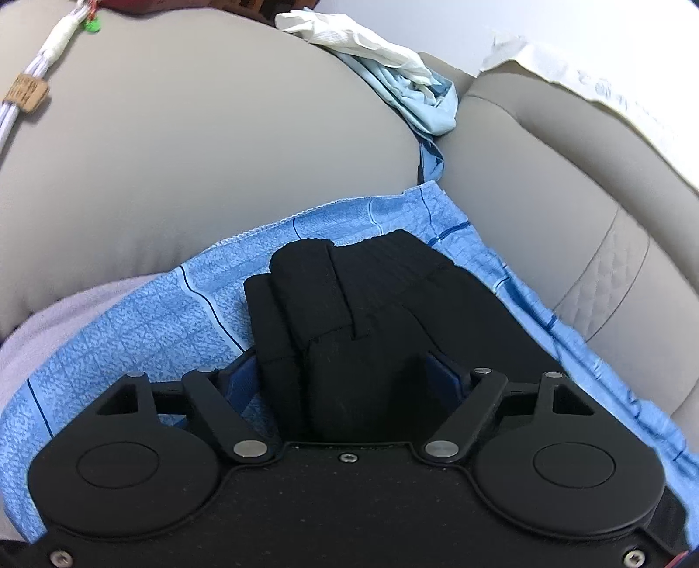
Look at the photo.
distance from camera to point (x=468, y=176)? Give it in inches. 17.9in
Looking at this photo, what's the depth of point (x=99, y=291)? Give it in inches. 5.3in
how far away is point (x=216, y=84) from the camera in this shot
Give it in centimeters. 19.0cm
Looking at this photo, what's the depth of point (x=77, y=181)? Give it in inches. 4.5in
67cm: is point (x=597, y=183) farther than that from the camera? no
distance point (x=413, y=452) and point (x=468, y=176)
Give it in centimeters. 47.0cm
